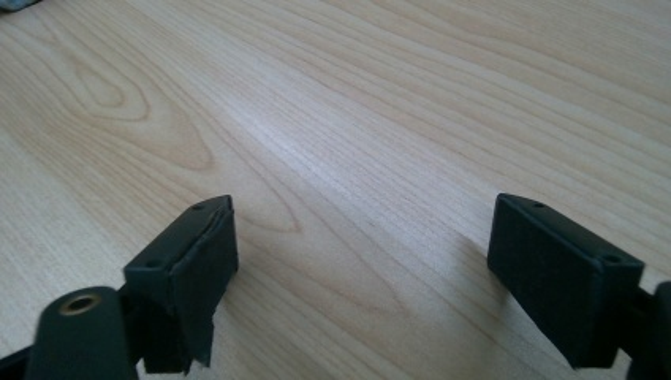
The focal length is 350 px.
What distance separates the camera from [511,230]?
79 millimetres

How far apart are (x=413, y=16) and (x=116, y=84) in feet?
0.440

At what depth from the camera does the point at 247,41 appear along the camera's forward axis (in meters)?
0.153

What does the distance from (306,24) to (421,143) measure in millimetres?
82

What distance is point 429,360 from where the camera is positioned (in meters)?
0.090

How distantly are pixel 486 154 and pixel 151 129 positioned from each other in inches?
4.85

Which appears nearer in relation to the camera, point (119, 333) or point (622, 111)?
point (119, 333)

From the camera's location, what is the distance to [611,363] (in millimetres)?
62

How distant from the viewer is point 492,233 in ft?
0.304

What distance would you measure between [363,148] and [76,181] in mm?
100

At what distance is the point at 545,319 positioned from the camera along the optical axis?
71 mm

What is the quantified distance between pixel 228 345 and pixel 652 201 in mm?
141

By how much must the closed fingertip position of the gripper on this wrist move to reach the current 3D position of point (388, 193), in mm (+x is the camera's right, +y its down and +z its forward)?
(9, -5, 2)

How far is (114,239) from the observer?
4.20 inches

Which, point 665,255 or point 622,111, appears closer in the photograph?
point 665,255

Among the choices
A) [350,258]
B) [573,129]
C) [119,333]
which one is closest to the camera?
[119,333]

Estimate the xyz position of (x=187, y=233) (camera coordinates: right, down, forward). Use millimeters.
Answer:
(-30, 9, 70)

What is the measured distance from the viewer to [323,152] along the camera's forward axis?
123mm

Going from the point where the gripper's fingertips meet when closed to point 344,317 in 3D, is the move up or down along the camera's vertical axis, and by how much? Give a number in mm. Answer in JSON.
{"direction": "down", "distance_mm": 29}

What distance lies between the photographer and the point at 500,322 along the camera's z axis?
95 millimetres

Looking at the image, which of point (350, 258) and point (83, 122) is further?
point (83, 122)

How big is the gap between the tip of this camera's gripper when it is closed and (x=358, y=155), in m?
0.021

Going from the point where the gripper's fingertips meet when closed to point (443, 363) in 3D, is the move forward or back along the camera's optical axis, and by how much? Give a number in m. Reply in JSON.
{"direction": "back", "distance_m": 0.022}

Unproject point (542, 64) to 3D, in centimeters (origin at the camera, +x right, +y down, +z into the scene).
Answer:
(8.9, -5.4, 14.6)

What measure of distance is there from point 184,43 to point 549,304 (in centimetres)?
16.4

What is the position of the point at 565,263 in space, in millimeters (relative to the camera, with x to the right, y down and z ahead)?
(44, 14, 64)

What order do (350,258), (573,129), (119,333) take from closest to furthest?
1. (119,333)
2. (350,258)
3. (573,129)
